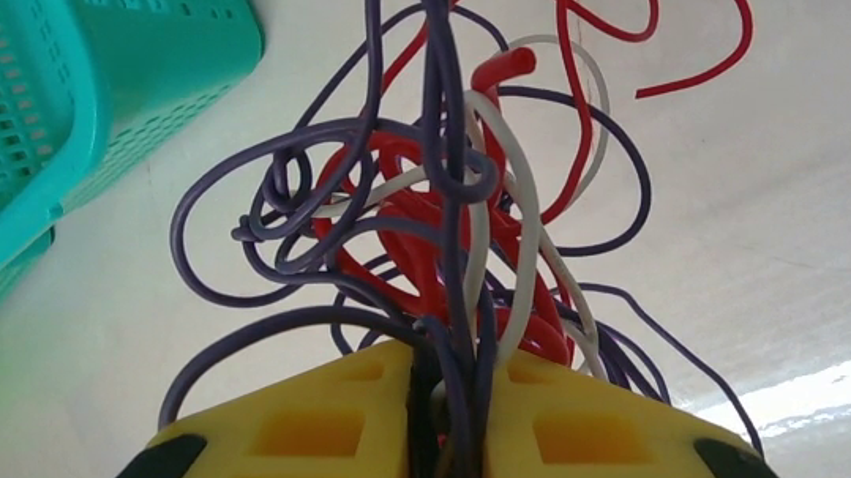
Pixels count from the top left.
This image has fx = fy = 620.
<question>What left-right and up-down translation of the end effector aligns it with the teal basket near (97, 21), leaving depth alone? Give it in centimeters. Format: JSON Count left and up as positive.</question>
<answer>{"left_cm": 11.1, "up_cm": 2.1}</answer>
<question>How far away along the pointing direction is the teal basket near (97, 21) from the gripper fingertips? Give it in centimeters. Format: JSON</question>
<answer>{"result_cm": 12.2}</answer>
